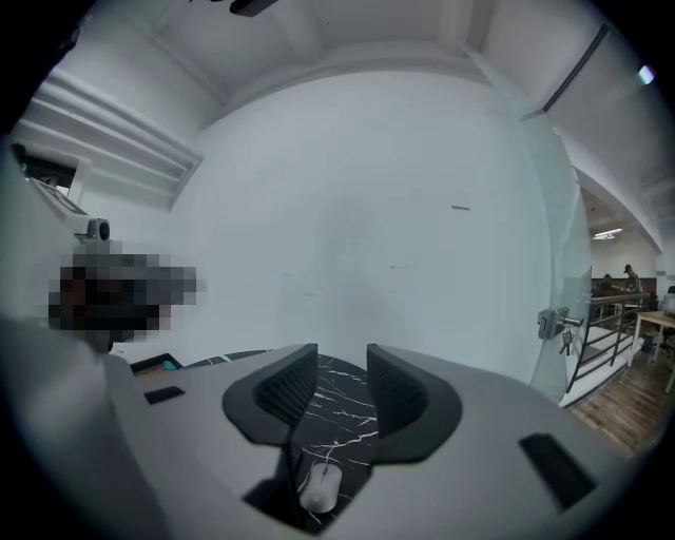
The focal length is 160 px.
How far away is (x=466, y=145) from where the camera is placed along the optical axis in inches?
21.44

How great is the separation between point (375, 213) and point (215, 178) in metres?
1.180

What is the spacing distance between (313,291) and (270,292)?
239 mm

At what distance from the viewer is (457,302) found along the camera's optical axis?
56.1 centimetres

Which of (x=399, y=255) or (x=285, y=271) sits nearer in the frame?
(x=399, y=255)

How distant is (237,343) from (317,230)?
32.29 inches

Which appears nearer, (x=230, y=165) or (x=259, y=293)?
(x=259, y=293)

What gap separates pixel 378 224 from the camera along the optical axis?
0.648 m

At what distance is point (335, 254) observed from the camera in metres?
0.687

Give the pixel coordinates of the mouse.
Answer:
(321, 488)

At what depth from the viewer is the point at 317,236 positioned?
709 mm

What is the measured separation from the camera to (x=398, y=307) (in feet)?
2.029

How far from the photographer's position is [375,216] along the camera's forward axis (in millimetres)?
650

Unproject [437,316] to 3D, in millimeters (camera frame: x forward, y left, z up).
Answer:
(578, -399, -202)

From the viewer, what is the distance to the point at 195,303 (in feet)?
3.044

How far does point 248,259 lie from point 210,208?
0.568 metres

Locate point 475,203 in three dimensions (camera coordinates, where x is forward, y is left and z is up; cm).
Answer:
(54.7, -59.5, 28.4)

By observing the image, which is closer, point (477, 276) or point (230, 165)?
point (477, 276)
